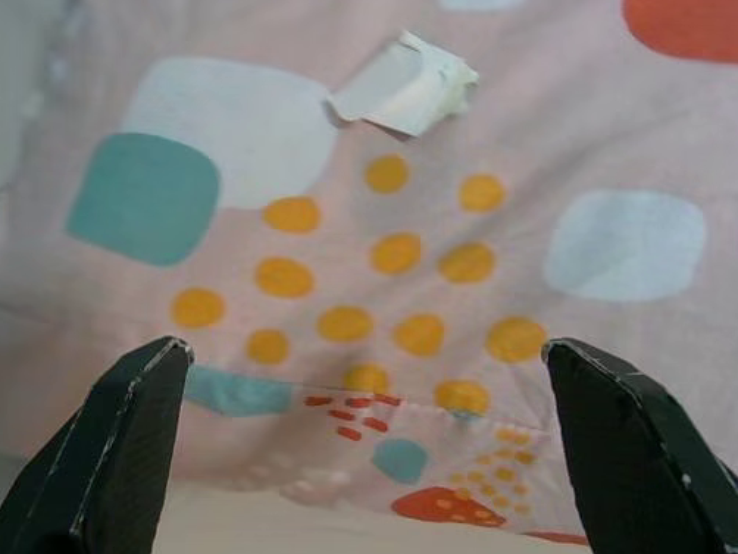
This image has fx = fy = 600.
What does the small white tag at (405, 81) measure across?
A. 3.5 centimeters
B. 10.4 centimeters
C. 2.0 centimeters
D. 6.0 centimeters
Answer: A
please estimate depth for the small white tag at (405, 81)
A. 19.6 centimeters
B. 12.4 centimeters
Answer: A
